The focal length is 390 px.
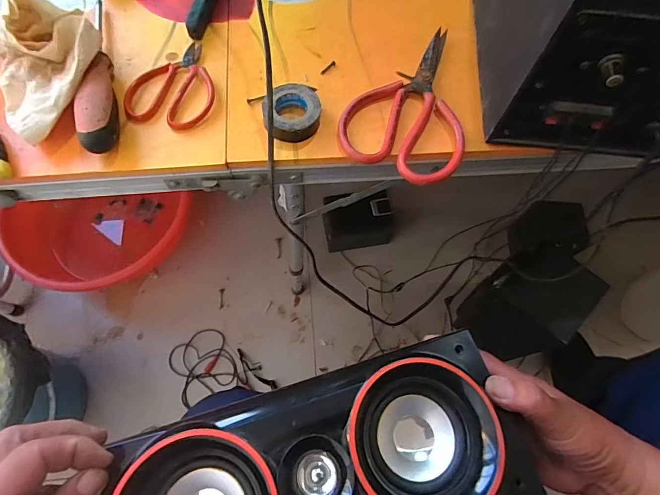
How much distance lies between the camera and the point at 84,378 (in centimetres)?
79.3

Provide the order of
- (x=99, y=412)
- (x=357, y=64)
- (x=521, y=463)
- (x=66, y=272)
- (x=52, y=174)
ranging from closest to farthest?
(x=521, y=463), (x=52, y=174), (x=357, y=64), (x=99, y=412), (x=66, y=272)

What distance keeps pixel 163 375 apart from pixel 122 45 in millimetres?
626

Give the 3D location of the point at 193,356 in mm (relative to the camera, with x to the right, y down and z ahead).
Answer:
(-280, 224, 808)

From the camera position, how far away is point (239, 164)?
0.359m

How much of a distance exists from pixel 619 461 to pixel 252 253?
2.371 feet

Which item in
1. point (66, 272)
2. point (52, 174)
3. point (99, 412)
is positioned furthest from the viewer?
point (66, 272)

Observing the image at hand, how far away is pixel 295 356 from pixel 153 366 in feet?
0.961

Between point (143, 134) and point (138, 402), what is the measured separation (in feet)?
2.046

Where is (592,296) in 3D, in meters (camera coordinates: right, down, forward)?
(0.383, 0.072, 0.574)

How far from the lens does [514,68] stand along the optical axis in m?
0.319

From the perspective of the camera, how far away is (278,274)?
864 mm

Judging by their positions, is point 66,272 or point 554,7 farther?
point 66,272

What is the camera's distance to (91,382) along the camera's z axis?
791mm

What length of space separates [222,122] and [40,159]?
6.54 inches

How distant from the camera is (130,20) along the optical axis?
0.420 m

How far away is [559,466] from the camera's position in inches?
11.84

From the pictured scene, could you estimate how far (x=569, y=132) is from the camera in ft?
1.076

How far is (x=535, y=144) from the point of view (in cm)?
34.9

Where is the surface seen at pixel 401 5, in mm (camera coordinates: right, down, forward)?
(79, -268, 436)

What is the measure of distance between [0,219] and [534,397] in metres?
0.945

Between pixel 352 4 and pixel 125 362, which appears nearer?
pixel 352 4

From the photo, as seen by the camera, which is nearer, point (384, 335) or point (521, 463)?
point (521, 463)
